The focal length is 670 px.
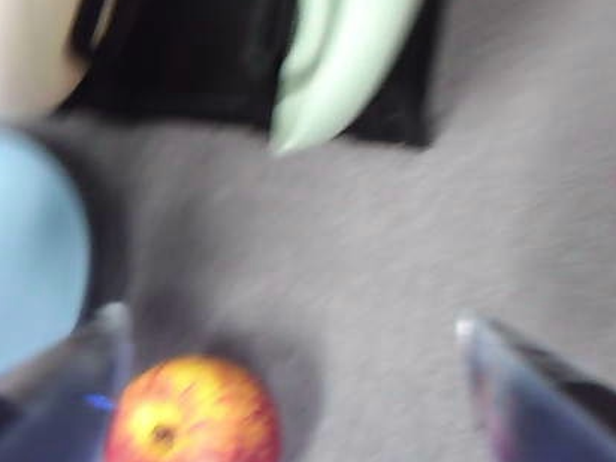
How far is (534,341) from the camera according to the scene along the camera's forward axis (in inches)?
12.10

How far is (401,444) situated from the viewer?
12.27 inches

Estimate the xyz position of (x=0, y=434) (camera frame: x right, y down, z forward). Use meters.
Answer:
(-0.038, 0.025, 0.084)

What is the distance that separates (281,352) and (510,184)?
139mm

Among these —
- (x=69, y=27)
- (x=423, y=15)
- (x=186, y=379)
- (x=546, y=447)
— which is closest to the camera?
(x=546, y=447)

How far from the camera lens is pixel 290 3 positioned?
355 mm

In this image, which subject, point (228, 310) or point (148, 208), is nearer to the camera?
point (228, 310)

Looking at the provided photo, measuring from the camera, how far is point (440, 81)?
354 millimetres

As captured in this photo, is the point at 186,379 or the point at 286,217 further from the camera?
the point at 286,217

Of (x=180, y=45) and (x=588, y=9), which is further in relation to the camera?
(x=180, y=45)

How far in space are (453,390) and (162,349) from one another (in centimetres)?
15.0

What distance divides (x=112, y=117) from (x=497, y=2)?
0.754ft

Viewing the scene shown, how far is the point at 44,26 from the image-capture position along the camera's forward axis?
0.299 m

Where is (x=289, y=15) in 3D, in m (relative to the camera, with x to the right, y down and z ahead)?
(-0.010, -0.115, 0.354)

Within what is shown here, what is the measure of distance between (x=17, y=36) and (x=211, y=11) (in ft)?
0.488

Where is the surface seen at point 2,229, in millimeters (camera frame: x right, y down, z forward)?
(-183, -1, 402)

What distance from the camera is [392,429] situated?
0.315 meters

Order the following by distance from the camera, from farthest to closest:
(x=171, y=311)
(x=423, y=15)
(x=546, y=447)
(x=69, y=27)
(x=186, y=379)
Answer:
(x=171, y=311), (x=69, y=27), (x=423, y=15), (x=186, y=379), (x=546, y=447)

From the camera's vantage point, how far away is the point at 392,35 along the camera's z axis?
219 mm

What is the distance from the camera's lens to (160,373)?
288 mm

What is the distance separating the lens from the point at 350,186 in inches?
13.90

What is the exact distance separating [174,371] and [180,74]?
190mm

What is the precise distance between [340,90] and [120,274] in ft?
0.667
